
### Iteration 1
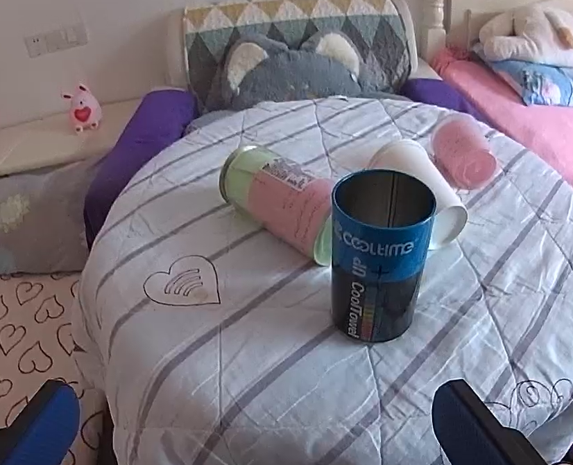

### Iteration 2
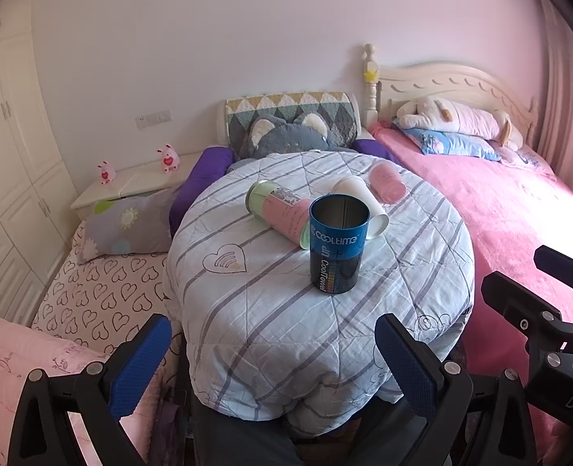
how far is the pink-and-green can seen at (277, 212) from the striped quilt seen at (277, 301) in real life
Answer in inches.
From the striped quilt seen at (277, 301) to the pink-and-green can seen at (277, 212) it is 5.3 in.

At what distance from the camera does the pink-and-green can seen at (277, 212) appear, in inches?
The pink-and-green can seen at (277, 212) sits 14.4 in from the camera.

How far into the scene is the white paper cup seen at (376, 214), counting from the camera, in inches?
Relative to the camera, the white paper cup seen at (376, 214) sits at a depth of 13.8 in.

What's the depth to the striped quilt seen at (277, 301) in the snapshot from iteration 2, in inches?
The striped quilt seen at (277, 301) in the snapshot from iteration 2 has a depth from the camera of 11.8 in.

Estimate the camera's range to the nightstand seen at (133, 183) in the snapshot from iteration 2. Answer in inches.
Along the camera's viewing axis, the nightstand seen at (133, 183) in the snapshot from iteration 2 is 48.4 in out.

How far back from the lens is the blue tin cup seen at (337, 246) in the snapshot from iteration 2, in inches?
As far as I can tell, the blue tin cup seen at (337, 246) in the snapshot from iteration 2 is 9.8 in from the camera.

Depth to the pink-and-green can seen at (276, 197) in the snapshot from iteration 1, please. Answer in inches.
The distance between the camera and the pink-and-green can seen at (276, 197) in the snapshot from iteration 1 comes out to 14.4 in.

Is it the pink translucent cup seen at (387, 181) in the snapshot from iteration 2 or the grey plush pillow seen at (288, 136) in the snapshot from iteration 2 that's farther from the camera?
Of the pink translucent cup seen at (387, 181) in the snapshot from iteration 2 and the grey plush pillow seen at (288, 136) in the snapshot from iteration 2, the more remote from the camera is the grey plush pillow.

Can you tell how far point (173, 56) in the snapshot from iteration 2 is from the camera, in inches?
Measured from the camera, point (173, 56) in the snapshot from iteration 2 is 40.9 in away.

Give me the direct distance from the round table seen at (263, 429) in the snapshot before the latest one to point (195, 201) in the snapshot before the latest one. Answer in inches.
The real-world distance between the round table seen at (263, 429) in the snapshot before the latest one and point (195, 201) in the snapshot before the latest one is approximately 10.5 in.

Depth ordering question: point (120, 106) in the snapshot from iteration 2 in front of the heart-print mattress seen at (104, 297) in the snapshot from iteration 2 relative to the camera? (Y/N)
N

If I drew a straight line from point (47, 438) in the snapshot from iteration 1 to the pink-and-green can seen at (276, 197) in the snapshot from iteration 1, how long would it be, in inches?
The distance of point (47, 438) in the snapshot from iteration 1 from the pink-and-green can seen at (276, 197) in the snapshot from iteration 1 is about 11.7 in.

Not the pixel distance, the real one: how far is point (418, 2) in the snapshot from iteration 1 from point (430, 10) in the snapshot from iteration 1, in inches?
Straight-line distance, point (418, 2) in the snapshot from iteration 1 to point (430, 10) in the snapshot from iteration 1: 2.3 in.

